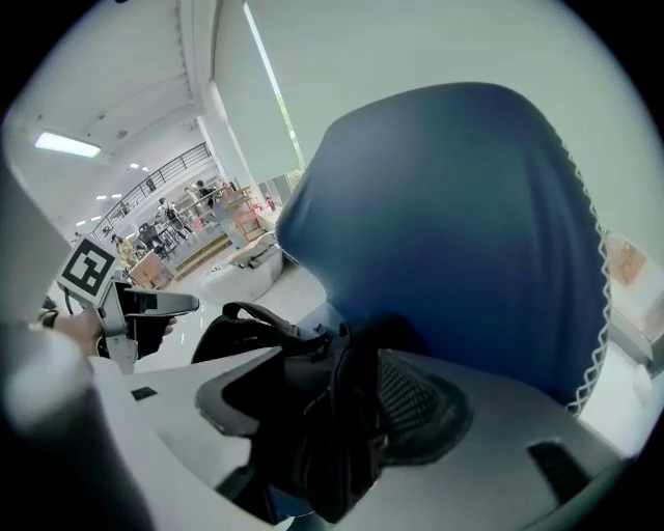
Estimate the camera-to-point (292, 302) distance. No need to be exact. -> 1.08 meters
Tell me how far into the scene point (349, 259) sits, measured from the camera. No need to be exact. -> 0.26 meters
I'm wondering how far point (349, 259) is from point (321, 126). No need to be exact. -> 0.65 meters
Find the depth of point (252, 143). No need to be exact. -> 1.22 meters
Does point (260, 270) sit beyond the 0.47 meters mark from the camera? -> Yes
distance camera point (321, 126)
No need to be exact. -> 0.52 meters
